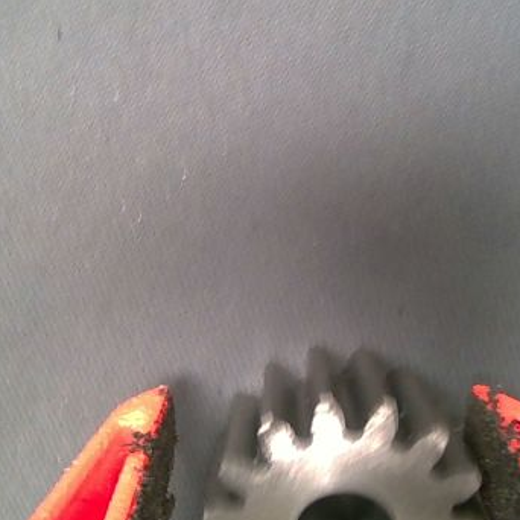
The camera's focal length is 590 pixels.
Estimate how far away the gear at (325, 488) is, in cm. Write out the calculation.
Physical size ~ 3.7 cm
Edge pixels: (213, 488), (476, 488)
Size in pixels = 476 - 213 = 263 px
Depth = focal length * physical size / size in pixels = 590 * 3.7 / 263 = 8.3 cm
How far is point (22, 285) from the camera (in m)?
0.102
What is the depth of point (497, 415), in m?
0.082
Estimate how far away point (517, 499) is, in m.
0.076
